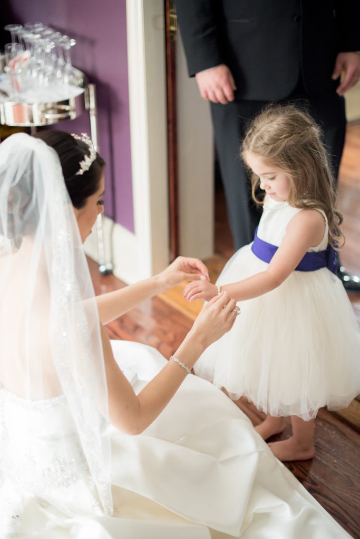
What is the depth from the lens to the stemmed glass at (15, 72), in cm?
255.7
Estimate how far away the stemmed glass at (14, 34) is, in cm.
263.1
